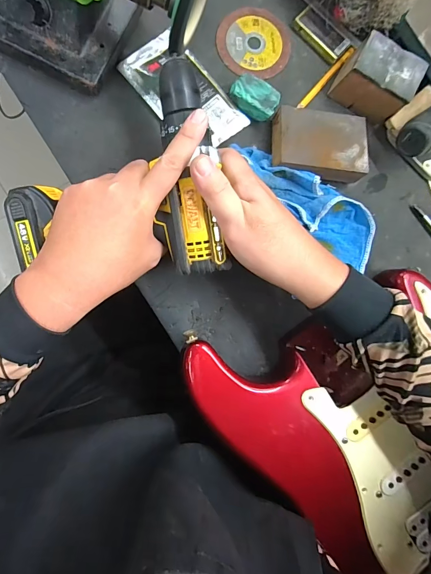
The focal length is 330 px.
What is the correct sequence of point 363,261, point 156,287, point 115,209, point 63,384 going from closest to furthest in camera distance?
point 115,209 < point 156,287 < point 363,261 < point 63,384

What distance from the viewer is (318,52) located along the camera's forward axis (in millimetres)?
394

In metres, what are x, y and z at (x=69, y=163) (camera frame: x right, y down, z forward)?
(-0.162, -0.138, 0.336)

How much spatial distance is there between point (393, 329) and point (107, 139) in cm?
33.3

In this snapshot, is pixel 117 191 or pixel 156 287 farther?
pixel 156 287

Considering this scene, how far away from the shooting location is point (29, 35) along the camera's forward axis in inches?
11.65

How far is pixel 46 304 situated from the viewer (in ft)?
0.842

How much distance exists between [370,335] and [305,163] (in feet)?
0.610

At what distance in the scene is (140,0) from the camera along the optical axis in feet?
0.847

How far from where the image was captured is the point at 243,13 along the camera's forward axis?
1.223ft

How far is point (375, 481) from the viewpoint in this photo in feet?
1.172

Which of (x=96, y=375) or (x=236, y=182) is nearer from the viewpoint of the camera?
(x=236, y=182)

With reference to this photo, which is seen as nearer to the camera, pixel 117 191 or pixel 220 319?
pixel 117 191

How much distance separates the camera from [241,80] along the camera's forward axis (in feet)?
1.146

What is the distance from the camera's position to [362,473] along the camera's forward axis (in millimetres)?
354

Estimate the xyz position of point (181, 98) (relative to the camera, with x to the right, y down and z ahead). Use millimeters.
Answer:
(-31, -171, 280)

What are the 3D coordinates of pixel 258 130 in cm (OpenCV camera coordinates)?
(4.9, -18.6, 38.1)

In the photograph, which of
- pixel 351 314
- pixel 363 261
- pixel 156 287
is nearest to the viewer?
pixel 351 314

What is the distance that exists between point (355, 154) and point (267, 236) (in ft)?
0.589

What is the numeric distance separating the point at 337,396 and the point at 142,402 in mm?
224

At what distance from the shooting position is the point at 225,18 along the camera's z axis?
1.206ft

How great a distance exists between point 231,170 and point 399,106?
230 mm

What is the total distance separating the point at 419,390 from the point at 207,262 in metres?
0.202
